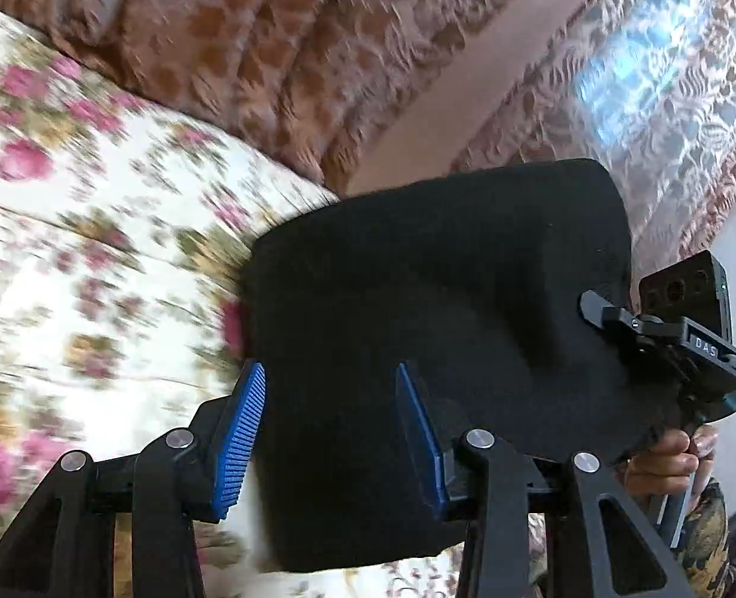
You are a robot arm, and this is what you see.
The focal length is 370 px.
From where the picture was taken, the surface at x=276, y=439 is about 7.3 in away.
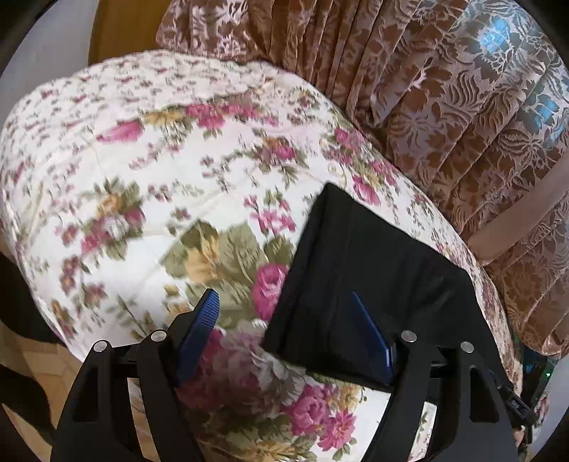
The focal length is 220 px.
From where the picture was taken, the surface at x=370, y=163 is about 16.2 in away.
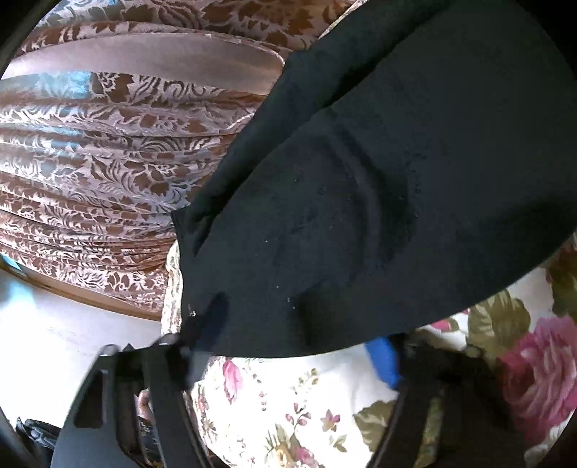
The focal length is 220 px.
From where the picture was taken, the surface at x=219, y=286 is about 10.3 in away.
